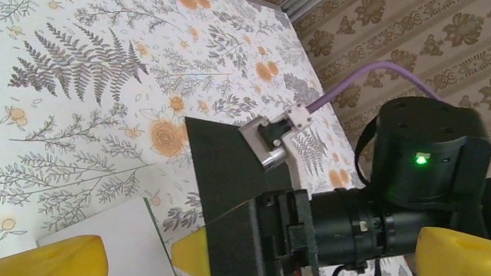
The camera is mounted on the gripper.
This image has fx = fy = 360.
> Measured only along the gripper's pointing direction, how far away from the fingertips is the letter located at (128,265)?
13.1 centimeters.
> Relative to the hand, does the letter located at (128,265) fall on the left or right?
Left.
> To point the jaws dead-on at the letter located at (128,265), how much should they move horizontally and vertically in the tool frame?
9.8 centimeters to the left, 15.3 centimeters down.
